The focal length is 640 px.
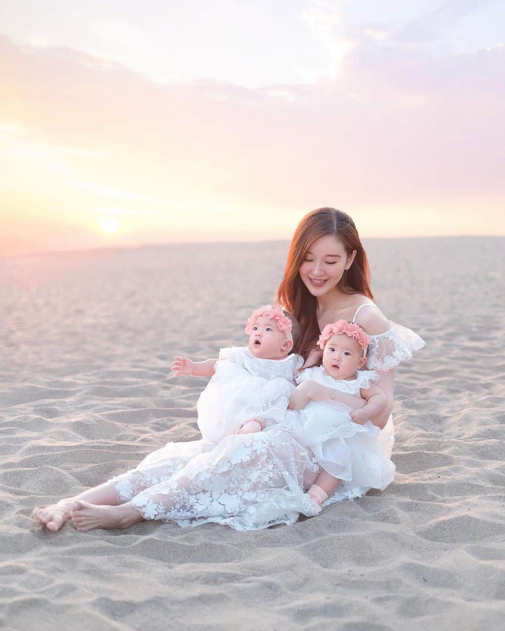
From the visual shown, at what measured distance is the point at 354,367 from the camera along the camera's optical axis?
3.56 metres

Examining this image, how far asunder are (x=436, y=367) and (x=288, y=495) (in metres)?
4.29

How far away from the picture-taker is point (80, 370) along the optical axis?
742 centimetres

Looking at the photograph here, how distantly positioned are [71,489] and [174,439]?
1198mm

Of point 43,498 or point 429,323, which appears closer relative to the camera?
point 43,498

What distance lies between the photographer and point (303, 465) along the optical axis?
3.42 meters

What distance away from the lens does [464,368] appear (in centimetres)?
698

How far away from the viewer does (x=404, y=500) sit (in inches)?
140

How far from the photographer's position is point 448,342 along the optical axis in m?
8.48

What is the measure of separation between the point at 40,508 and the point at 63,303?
13036 mm

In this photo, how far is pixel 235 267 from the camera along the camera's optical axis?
26781 millimetres

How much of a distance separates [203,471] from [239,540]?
38cm

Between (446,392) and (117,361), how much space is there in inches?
159

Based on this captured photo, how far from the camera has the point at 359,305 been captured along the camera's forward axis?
157 inches

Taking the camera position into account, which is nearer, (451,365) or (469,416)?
(469,416)

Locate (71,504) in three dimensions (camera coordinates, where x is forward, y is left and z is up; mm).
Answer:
(3203, 906, -949)

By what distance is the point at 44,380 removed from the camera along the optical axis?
6.81 meters

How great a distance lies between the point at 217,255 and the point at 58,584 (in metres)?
34.9

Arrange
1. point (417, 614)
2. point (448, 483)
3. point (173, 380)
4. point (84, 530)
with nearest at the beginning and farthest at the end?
point (417, 614) → point (84, 530) → point (448, 483) → point (173, 380)

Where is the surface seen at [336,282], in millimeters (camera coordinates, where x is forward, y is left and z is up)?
(4062, -537, 210)

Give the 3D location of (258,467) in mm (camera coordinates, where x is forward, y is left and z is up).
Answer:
(3264, -30, -778)

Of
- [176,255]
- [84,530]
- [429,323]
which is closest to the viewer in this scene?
[84,530]

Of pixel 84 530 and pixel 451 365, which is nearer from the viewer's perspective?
pixel 84 530
